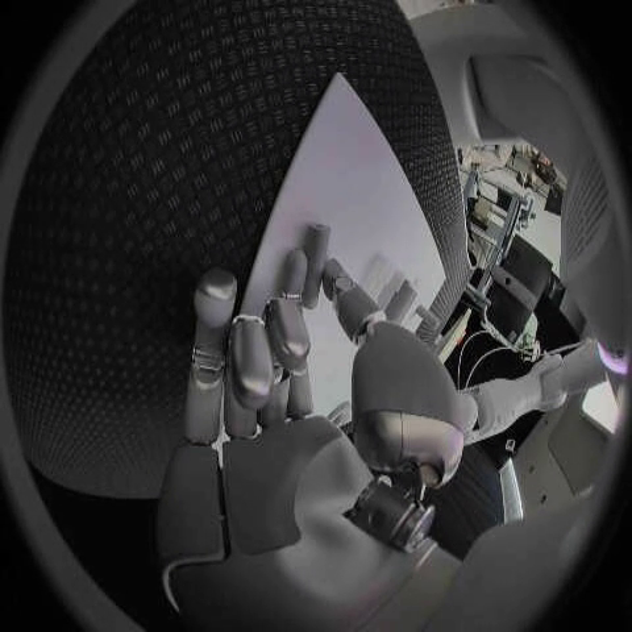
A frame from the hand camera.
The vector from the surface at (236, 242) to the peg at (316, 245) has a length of 0.051 meters.
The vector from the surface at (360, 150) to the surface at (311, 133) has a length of 0.040 meters.
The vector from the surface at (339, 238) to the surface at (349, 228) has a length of 0.011 meters.
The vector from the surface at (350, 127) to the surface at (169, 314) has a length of 0.155 meters.
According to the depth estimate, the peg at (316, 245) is 0.114 meters from the camera.
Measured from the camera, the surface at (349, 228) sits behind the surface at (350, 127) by 0.042 meters.
